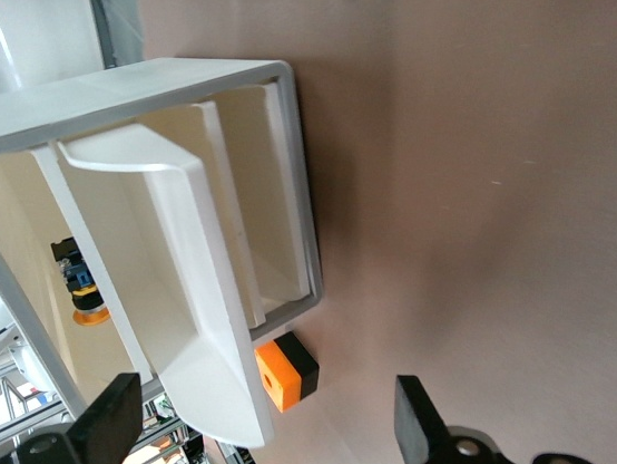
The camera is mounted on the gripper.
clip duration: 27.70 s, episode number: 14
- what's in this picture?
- a white and grey box-like unit with open compartments next to a plain brownish surface, with an orange and black block near it and dark gripper parts at the bottom edge.
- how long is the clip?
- 27.70 s
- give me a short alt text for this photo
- gripper view of a white and grey unit beside an orange and black block.
- From the camera's point of view, is the surface at 453,77 or the surface at 52,113 farther away? Answer in a sentence.
- Between the surface at 52,113 and the surface at 453,77, the more distant from the lens is the surface at 52,113.
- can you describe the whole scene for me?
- a white unit with grey edges and cream insides fills the left side, with a curved white panel sticking out of it and a small black, blue and orange object inside. an orange and black block sits just by its lower edge, and the right side is mostly a plain brownish surface. black gripper fingers poke in at the bottom, with some metal framing visible in the lower left corner.
